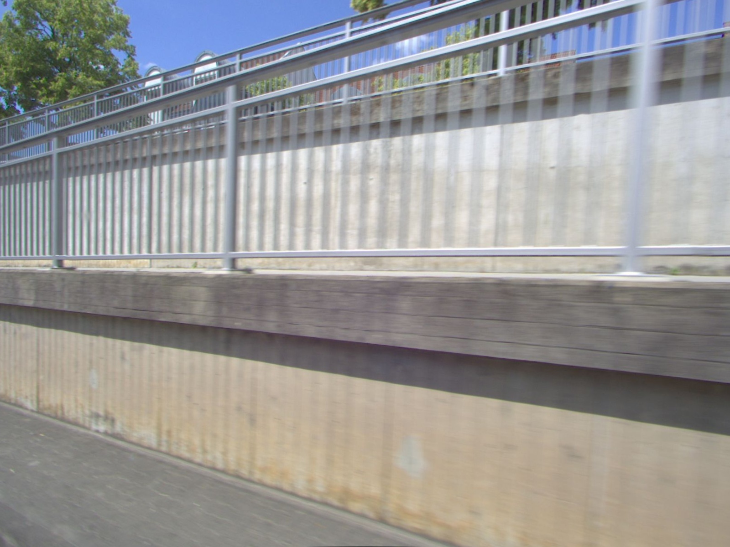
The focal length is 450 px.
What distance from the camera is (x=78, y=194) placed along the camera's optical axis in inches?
167

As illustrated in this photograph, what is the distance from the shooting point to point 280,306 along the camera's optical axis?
2634 millimetres

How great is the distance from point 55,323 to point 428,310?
3.89 meters

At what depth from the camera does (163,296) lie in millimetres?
3246

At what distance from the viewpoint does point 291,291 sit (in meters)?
2.60

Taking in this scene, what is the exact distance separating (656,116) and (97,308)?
3964mm

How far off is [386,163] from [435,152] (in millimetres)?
276

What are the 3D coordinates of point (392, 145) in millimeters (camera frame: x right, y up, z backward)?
(149, 672, -2454)

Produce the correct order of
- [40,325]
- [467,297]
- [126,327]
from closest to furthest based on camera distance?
[467,297] < [126,327] < [40,325]

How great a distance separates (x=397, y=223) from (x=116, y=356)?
3.93m

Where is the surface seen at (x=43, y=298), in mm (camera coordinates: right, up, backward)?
(-3010, -230, -4176)

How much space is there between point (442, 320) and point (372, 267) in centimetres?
453

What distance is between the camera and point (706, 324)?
1.61 meters

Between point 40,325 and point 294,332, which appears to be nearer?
point 294,332

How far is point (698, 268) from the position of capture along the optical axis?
4592 millimetres

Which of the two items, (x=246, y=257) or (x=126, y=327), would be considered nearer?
(x=246, y=257)

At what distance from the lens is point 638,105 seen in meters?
1.78

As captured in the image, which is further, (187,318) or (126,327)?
(126,327)

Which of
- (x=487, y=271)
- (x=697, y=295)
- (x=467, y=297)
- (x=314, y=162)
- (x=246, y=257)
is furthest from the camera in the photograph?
(x=487, y=271)

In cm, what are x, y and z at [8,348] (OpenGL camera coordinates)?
(-385, -77, -480)

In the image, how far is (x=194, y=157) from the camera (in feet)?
10.7

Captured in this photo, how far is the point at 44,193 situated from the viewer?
4477mm

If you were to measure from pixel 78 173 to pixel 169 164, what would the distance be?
1481 mm
